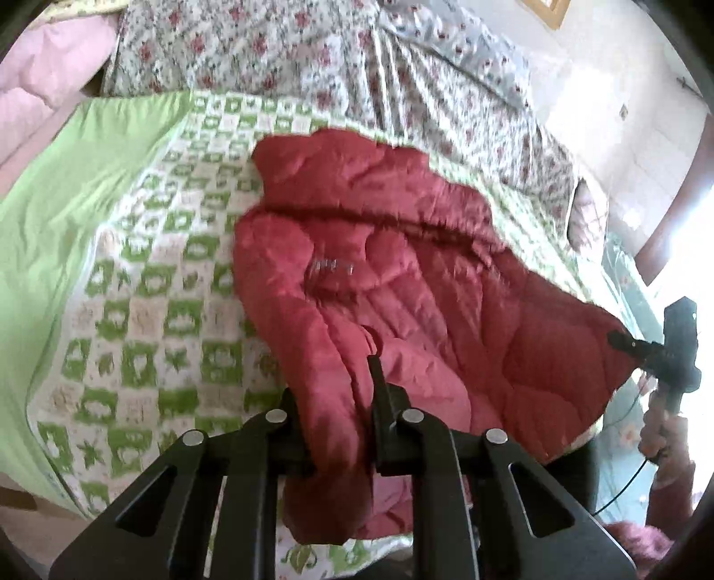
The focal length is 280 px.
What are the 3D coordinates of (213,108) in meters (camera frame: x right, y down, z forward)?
(-0.288, -0.405, 0.456)

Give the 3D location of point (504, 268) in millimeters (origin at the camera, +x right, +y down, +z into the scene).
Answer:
(275, -40, 412)

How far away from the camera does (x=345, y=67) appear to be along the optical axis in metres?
0.46

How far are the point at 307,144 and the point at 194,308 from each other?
0.901 feet

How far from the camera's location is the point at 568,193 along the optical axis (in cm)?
74.0

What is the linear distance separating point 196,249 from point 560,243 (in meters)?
1.01

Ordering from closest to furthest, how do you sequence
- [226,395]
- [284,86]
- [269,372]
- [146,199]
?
1. [226,395]
2. [269,372]
3. [146,199]
4. [284,86]

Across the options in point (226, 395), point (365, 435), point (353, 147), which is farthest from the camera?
point (353, 147)

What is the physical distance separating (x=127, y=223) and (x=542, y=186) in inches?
46.64

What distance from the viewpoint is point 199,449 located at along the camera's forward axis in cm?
6.1

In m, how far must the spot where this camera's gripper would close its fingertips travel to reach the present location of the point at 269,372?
0.12

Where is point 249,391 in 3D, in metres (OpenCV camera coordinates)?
(-0.080, 0.084, 0.212)

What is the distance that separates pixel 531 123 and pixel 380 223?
847 mm

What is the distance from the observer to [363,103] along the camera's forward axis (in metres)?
0.55

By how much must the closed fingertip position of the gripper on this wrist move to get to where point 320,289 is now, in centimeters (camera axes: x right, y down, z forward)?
(-2.2, -3.7, 13.8)

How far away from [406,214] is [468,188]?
0.22 metres

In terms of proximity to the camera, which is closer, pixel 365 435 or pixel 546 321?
pixel 365 435

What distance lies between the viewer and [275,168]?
0.34 metres

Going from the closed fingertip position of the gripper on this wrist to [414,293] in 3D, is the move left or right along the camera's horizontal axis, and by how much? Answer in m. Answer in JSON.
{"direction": "right", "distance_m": 0.082}

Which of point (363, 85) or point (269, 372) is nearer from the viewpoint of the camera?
point (269, 372)

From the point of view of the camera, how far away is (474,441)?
2.73 inches

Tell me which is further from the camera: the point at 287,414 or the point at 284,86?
the point at 284,86

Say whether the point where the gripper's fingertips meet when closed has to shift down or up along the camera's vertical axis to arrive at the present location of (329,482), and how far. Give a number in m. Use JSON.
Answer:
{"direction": "down", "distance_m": 0.024}

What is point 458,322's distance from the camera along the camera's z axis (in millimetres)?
308

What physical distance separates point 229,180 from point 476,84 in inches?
28.83

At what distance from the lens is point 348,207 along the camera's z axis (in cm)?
32.4

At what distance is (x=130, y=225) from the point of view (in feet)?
0.87
